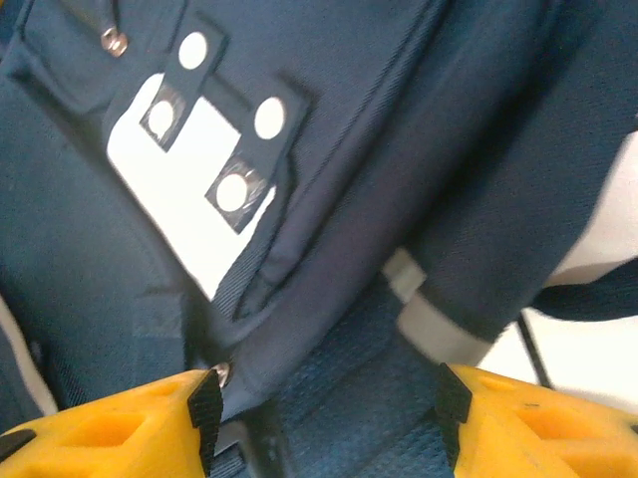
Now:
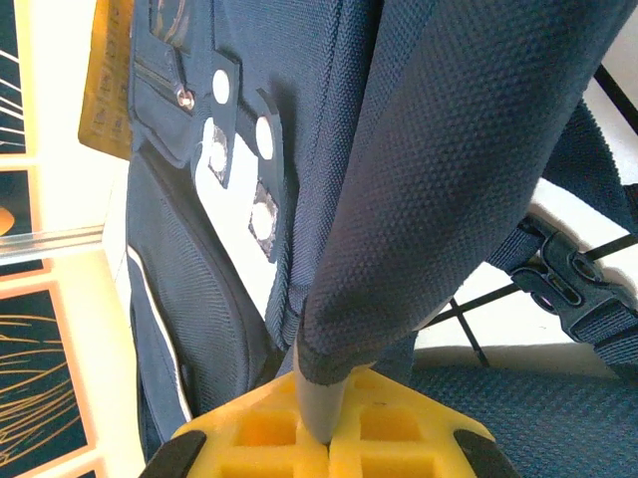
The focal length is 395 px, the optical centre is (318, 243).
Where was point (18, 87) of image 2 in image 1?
out of view
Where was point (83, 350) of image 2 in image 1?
out of view
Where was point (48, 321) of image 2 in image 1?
out of view
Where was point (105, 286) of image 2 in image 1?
out of view
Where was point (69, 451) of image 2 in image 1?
out of view
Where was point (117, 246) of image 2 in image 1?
out of view
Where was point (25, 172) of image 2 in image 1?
out of view
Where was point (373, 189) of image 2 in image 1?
moved
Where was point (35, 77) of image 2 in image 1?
out of view
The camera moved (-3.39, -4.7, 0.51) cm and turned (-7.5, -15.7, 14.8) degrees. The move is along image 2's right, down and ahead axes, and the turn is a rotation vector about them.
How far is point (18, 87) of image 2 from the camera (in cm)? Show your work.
Match in image 1: out of view, so can't triangulate
Depth ≈ 47.4 cm
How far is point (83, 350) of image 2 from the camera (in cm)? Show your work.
Match in image 1: out of view, so can't triangulate
Depth ≈ 74.8 cm
